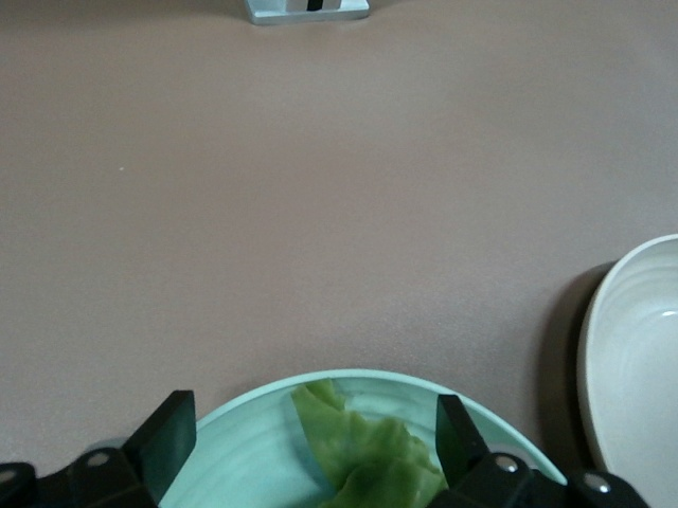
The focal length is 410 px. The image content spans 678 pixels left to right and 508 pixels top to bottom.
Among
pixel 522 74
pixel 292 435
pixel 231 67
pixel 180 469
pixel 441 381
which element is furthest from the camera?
pixel 522 74

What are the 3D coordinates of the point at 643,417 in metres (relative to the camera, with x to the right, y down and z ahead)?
(0.154, 0.081, 0.208)

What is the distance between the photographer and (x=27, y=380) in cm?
16.4

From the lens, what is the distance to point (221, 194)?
0.212 meters

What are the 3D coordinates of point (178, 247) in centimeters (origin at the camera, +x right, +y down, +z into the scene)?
(-7.9, -0.5, 19.7)

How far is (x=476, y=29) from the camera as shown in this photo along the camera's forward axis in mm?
306

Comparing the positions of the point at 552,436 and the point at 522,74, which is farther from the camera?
the point at 522,74

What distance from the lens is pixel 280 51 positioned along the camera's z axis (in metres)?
0.257

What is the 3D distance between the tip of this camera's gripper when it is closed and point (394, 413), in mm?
32

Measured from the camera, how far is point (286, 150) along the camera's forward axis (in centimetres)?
23.0

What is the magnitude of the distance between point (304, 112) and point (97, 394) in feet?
0.587

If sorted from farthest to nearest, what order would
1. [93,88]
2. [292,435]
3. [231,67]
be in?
[231,67] → [93,88] → [292,435]

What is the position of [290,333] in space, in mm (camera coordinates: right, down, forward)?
(-24, 35, 191)

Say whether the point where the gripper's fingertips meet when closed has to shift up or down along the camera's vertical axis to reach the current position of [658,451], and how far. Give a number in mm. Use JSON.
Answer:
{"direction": "down", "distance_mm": 33}

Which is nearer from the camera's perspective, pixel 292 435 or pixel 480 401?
pixel 292 435

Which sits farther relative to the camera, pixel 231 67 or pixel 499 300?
pixel 231 67

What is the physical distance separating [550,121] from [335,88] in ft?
0.501

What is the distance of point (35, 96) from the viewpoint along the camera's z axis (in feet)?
0.692

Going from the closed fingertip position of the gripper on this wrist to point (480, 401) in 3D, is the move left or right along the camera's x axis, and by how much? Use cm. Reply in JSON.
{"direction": "right", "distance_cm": 7.6}

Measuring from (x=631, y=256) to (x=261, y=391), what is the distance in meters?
0.202

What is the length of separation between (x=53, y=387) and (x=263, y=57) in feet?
0.684

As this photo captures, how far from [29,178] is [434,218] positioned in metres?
0.206

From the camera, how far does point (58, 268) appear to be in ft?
0.597

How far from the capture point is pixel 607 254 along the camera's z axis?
0.821 feet

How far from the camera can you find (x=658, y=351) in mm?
226

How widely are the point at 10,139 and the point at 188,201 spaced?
0.090 m

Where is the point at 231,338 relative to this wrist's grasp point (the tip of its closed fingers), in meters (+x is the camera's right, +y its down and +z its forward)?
(-0.040, -0.026, 0.021)
